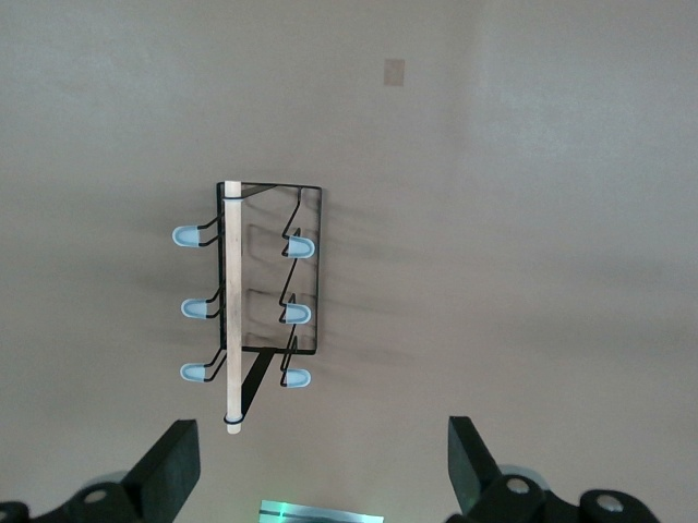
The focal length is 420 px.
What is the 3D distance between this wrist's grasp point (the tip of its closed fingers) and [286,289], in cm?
41.2

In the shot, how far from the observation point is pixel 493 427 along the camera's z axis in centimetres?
61.5

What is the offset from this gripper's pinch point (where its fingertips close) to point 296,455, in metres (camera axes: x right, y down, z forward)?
(-0.074, 0.223, 0.468)

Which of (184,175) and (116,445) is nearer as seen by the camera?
(184,175)

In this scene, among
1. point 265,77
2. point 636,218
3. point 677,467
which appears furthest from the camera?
point 677,467

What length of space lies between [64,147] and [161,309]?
0.779 ft

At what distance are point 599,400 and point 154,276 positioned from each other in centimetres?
64.6

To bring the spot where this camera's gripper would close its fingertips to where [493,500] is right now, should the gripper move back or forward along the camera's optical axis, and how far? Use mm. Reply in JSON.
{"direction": "back", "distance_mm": 65}

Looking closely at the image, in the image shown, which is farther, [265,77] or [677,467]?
[677,467]

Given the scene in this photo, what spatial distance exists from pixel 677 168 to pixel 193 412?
72.6 centimetres

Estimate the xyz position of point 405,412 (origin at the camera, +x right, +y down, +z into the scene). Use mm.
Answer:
(77, 212, 611)

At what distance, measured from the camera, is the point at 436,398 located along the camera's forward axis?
604 mm

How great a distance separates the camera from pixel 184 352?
1.947 feet

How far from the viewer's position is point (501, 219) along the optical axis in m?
0.539

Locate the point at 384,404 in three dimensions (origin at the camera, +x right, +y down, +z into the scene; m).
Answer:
(0.046, 0.200, 0.608)

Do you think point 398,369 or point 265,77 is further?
point 398,369

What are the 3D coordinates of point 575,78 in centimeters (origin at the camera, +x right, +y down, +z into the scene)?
(26.4, -22.2, 49.6)

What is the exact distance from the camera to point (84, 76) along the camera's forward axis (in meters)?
0.504

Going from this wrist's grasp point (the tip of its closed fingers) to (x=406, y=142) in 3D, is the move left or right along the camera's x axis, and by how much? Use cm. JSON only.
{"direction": "right", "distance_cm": 7.6}

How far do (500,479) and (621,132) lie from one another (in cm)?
54.0

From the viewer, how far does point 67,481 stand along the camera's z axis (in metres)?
0.651

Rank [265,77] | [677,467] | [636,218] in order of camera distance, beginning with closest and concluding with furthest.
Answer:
[265,77] < [636,218] < [677,467]

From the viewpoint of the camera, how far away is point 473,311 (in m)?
0.571

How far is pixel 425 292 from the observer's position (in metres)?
0.565

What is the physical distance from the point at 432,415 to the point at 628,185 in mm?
402

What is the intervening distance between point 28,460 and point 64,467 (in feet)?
0.178

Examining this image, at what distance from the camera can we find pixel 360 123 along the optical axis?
512 mm
